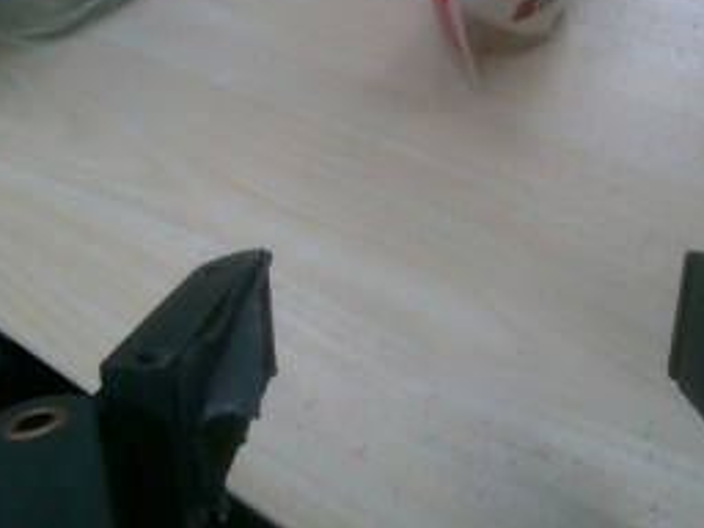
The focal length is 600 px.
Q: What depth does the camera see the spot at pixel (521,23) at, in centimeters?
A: 19.6cm
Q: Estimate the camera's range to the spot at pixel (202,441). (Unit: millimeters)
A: 72mm
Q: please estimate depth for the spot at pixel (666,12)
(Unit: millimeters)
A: 217mm
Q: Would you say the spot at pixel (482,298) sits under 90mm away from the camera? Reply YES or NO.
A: NO
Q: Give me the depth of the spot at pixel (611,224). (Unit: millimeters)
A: 168mm
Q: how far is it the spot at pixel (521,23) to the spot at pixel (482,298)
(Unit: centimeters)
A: 10.0cm
